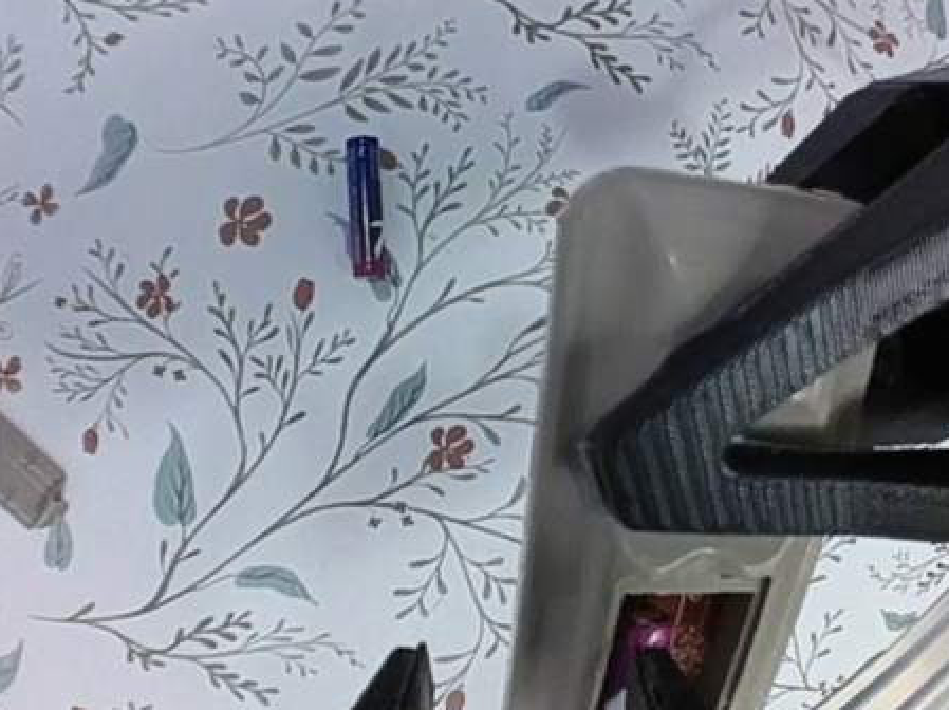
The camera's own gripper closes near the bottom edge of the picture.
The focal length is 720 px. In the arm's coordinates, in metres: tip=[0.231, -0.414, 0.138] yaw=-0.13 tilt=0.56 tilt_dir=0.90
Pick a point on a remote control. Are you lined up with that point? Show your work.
Remote control: at (603, 322)
Spot straight below the gripper: (502, 643)
Offset right in the image ≈ 0.009 m
Offset up in the image ≈ 0.051 m
Image right, in the arm's axes = (cos(yaw), sin(yaw)) = (cos(-0.13), sin(-0.13)) = (0.992, -0.130)
Image up, in the arm's axes = (-sin(yaw), cos(yaw)) = (0.130, 0.992)
Move = offset right · image right + offset up · image up = 0.009 · (0.992, -0.130) + 0.051 · (0.130, 0.992) = (0.016, 0.049) m
Goal = tip + move = (0.231, -0.414) + (0.016, 0.049) = (0.247, -0.365) m
Length of the move = √(0.016² + 0.049²) = 0.052 m
Lined up (within 0.02 m)? 0.052 ≥ 0.02, so no
